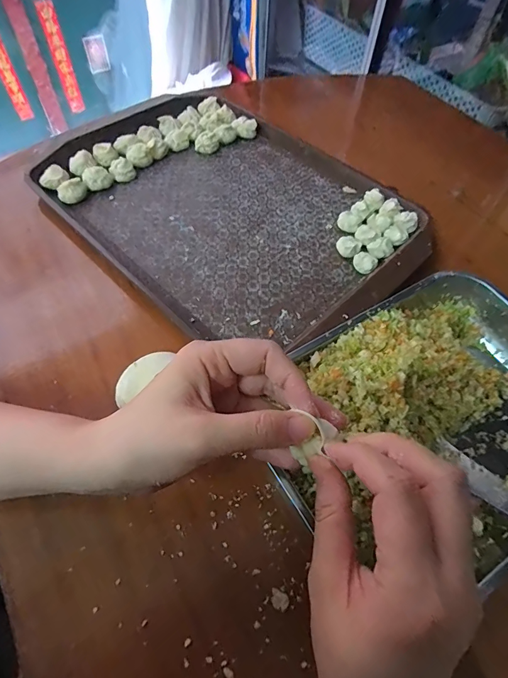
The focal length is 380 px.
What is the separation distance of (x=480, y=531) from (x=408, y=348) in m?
0.132

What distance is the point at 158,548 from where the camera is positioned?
0.255 metres

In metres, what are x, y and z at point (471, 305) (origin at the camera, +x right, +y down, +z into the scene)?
(0.201, -0.030, 0.351)

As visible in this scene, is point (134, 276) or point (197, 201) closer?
point (134, 276)

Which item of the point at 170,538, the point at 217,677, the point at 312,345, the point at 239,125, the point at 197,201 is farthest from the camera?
the point at 239,125

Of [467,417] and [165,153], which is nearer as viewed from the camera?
[467,417]

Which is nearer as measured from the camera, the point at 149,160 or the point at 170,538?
the point at 170,538

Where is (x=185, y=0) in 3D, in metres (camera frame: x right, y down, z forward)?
(-0.219, -1.085, 1.219)

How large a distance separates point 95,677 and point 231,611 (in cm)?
8.4

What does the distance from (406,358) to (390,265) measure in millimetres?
127

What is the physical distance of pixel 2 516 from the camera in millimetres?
268

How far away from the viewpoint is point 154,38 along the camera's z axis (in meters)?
1.358

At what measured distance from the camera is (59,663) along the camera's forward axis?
224 mm

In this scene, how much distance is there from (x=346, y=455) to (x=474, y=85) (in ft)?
3.581

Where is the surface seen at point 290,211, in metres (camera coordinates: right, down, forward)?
(0.042, -0.149, 0.444)

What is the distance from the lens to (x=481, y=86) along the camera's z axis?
0.873 metres

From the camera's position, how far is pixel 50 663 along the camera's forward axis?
22.4 centimetres

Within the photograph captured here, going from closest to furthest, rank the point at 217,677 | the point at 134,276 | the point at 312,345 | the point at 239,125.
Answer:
the point at 217,677 < the point at 312,345 < the point at 134,276 < the point at 239,125

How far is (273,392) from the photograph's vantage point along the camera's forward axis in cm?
23.6

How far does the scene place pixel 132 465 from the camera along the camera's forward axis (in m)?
0.196

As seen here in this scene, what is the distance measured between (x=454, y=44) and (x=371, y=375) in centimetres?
107.8

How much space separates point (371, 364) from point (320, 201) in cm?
25.7

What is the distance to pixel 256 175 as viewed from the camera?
47.9 cm
